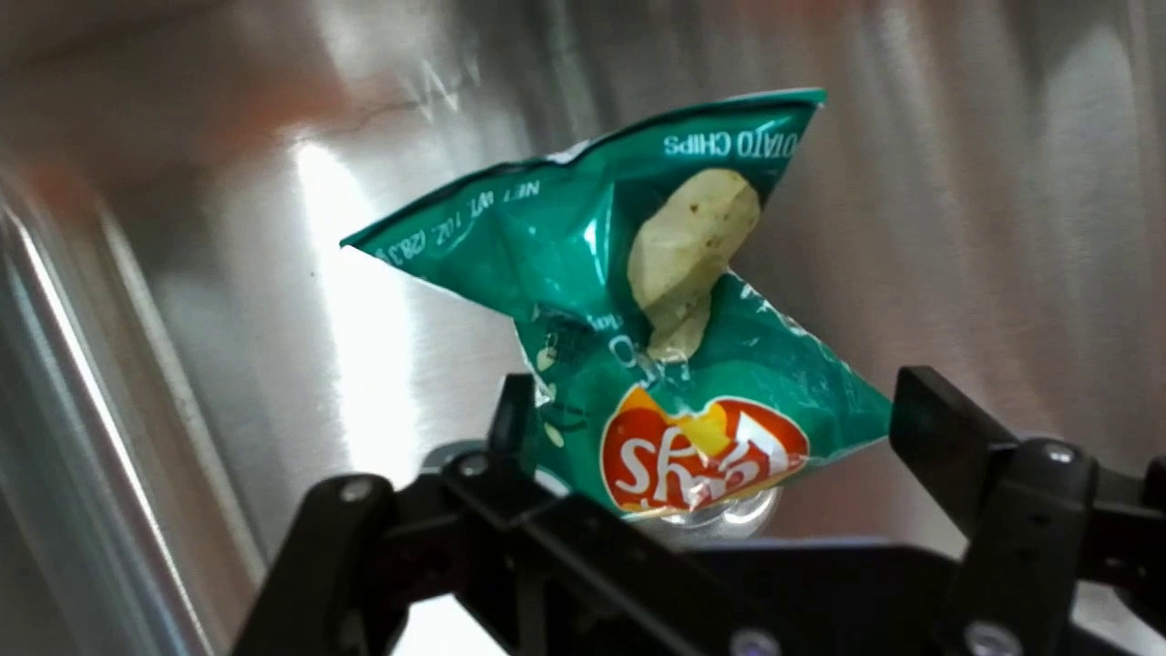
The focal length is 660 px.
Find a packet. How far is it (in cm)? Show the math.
Pixel: (698, 399)
Edge pixels: (576, 146), (687, 510)
Apparent size = √((687 − 576)² + (510 − 146)²) = 381 px
Actual size ≈ 9.8 cm
Distance from the camera = focal length × actual size / apparent size = 660 × 9.8 / 381 = 17.0 cm
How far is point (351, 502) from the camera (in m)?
0.104
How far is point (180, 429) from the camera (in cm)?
22.7
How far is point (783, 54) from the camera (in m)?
0.198
